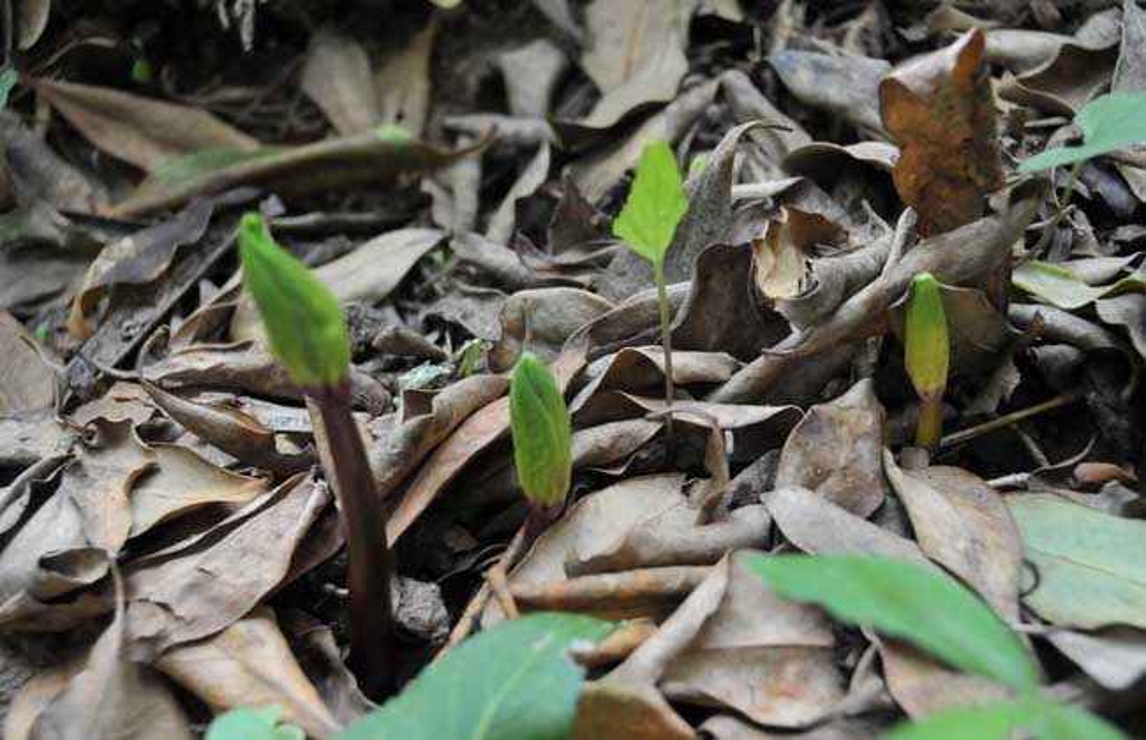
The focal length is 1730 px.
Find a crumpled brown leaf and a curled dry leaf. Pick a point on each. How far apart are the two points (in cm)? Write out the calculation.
Crumpled brown leaf: at (140, 124), depth ≈ 64.8 cm
Curled dry leaf: at (288, 170), depth ≈ 61.7 cm
Difference in the image plane ≈ 6.4 cm
Depth difference = 64.8 - 61.7 = 3.1 cm
Straight-line distance = √(difference in the image plane² + depth difference²) = √(6.4² + 3.1²) = 7.1 cm
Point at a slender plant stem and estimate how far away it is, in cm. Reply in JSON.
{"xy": [362, 547], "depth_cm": 38.5}
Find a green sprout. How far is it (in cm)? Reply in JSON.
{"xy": [330, 390], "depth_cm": 36.3}
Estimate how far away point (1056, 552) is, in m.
0.389
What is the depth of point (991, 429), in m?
0.437
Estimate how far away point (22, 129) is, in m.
0.638
